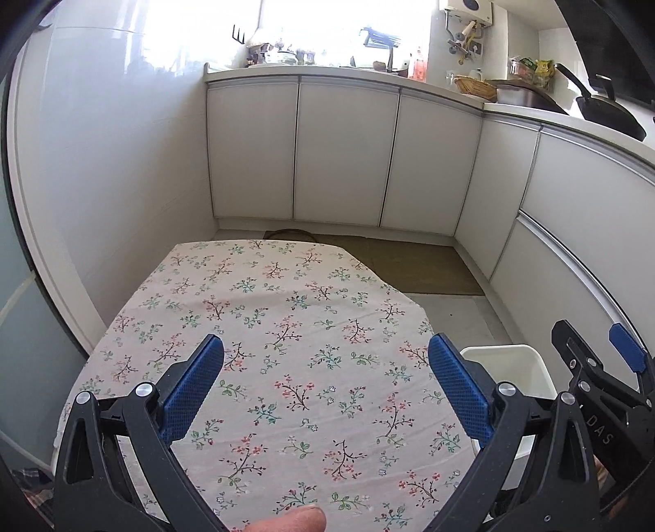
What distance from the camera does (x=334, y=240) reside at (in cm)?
118.3

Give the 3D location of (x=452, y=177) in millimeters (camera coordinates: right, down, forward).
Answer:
(568, -412, 997)

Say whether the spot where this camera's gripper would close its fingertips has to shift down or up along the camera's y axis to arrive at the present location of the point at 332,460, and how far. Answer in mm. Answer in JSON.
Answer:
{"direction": "down", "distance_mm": 194}

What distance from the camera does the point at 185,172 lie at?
80.9 centimetres

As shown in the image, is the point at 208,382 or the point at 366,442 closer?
the point at 208,382

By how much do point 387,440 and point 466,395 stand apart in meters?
0.26

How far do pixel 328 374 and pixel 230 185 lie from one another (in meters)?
0.98

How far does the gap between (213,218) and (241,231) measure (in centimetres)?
16.1

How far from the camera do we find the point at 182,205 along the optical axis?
0.83m

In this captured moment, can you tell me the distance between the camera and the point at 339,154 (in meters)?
0.97

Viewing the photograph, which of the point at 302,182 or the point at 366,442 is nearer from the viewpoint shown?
the point at 366,442

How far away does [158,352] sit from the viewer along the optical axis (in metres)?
0.33

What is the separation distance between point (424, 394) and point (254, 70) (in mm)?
1134

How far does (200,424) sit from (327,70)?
3.588 feet

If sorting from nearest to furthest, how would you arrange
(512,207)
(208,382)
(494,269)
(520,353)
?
(208,382) < (520,353) < (512,207) < (494,269)

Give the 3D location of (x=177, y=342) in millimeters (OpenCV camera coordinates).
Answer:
(-247, 123, 353)

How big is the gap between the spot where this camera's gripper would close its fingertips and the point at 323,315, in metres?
0.31

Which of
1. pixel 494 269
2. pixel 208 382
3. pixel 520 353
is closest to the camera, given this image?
pixel 208 382

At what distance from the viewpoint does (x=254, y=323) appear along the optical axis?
1.350ft

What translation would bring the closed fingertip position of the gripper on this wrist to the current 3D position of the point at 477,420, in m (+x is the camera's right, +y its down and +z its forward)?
(0.049, 0.015, -0.071)

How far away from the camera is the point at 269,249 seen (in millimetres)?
581

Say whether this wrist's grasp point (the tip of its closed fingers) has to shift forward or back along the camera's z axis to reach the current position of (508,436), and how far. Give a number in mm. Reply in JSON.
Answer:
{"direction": "back", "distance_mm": 88}

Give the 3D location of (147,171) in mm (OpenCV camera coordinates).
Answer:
(-544, -292, 583)

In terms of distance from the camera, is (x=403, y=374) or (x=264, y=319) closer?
(x=403, y=374)

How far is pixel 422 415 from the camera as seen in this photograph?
286 millimetres

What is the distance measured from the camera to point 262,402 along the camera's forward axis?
11.58 inches

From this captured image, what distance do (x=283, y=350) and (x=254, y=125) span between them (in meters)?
0.91
